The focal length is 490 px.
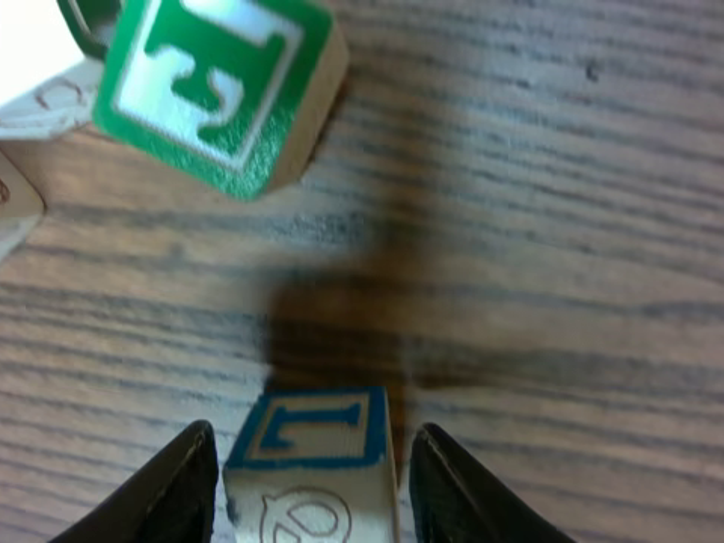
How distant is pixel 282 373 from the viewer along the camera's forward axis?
11.2cm

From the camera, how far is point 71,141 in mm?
101

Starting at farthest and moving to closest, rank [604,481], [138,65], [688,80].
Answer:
[604,481]
[688,80]
[138,65]

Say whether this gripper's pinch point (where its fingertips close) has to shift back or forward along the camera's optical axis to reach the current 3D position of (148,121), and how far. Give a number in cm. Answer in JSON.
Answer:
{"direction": "back", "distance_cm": 2.4}

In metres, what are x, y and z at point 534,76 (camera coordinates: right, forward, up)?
(0.032, 0.095, 0.037)

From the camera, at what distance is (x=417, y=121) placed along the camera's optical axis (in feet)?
0.320

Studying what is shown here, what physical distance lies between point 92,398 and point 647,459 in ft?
0.427

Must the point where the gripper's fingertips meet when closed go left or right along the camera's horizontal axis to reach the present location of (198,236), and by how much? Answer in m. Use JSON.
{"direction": "left", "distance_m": 0.026}

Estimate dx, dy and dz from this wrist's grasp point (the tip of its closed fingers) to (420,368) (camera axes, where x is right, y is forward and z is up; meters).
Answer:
(0.023, 0.016, 0.013)

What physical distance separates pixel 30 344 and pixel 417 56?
0.112 meters

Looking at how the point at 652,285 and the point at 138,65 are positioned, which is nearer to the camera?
the point at 138,65

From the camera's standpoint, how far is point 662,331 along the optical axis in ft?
0.347

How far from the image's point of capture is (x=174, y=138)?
7.0 centimetres

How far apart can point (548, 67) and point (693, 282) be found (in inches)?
2.02

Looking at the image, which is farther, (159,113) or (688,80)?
(688,80)

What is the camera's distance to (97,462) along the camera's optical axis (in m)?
0.122

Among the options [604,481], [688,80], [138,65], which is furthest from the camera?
[604,481]

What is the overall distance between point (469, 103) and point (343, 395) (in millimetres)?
64

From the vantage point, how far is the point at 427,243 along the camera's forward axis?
4.07 inches

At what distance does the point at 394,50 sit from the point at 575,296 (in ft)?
0.201

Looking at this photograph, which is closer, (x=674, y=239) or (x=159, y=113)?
(x=159, y=113)

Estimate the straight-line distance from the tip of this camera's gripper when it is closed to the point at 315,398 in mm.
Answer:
12

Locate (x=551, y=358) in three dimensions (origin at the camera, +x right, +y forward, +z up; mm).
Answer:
(40, 108, -18)

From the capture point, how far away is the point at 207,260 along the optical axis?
10.6cm

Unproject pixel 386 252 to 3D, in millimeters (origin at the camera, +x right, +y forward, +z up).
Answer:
(5, 104, 4)

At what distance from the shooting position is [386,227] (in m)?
0.103

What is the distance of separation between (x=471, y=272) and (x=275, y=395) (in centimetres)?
5.0
